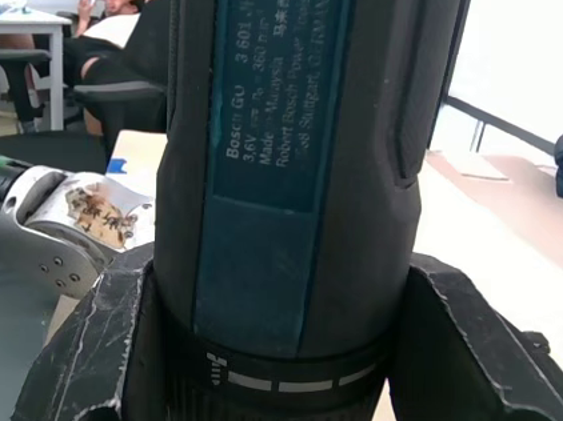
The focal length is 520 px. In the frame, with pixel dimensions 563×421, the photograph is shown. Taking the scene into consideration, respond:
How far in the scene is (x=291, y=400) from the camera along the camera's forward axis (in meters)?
0.075

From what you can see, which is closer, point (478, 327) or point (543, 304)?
point (478, 327)

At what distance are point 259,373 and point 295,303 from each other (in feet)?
0.042

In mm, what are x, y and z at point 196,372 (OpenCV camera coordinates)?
(-12, 24, 76)

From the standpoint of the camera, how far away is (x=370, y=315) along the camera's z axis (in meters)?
0.073

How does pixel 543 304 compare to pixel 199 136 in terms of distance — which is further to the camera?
pixel 543 304

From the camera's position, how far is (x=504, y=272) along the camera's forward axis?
0.444m

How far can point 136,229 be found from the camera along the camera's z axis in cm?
25.2

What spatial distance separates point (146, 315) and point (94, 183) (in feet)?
0.670

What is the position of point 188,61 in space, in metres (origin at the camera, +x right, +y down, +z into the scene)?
(-0.011, -0.018, 0.063)

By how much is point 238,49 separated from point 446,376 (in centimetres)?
4.8

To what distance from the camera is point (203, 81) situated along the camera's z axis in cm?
6.2

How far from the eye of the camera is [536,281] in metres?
0.436

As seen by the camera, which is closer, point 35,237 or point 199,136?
point 199,136

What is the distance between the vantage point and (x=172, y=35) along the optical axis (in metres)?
0.065

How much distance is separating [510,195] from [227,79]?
62.9 cm

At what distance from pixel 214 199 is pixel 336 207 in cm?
1.5

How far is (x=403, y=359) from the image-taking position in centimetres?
8.3

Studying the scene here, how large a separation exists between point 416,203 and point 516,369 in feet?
0.074

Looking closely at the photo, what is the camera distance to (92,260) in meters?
0.241

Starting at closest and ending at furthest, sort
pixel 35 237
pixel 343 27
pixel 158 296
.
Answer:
pixel 343 27, pixel 158 296, pixel 35 237

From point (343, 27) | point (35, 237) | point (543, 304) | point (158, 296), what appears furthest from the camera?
point (543, 304)

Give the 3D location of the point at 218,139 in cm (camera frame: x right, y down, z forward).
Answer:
(-0.8, -0.9, 6.3)
